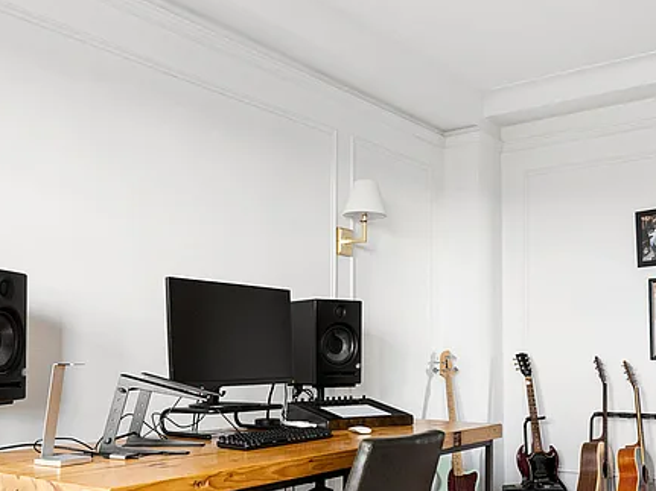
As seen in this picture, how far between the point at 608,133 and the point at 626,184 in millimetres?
352

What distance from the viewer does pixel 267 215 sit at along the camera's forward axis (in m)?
3.97

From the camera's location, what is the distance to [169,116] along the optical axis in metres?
3.54

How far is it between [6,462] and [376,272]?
2.76 m

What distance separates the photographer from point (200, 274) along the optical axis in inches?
141

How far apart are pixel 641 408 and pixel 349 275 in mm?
1950

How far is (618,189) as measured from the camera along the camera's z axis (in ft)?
16.0

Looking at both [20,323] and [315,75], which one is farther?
[315,75]

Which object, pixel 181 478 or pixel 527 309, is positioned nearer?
pixel 181 478

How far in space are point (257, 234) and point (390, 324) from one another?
1.21 meters

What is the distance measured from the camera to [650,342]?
4.60 m

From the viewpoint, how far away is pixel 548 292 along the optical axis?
5079 mm

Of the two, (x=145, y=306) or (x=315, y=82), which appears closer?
(x=145, y=306)

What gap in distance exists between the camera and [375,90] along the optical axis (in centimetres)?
460

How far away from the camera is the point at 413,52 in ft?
14.6

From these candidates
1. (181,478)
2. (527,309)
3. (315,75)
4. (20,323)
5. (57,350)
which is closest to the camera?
(181,478)

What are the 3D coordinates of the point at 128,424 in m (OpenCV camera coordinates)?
(-0.78, 0.72, 3.12)

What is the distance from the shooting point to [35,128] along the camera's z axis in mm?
3038

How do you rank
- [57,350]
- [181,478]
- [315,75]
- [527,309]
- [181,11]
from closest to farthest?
1. [181,478]
2. [57,350]
3. [181,11]
4. [315,75]
5. [527,309]

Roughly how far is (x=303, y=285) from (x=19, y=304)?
190cm

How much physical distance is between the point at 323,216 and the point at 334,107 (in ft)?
2.03

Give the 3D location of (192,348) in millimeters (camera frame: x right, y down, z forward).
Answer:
(-481, 389, 2879)

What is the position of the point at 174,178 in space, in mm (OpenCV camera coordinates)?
(-644, -263, 3526)
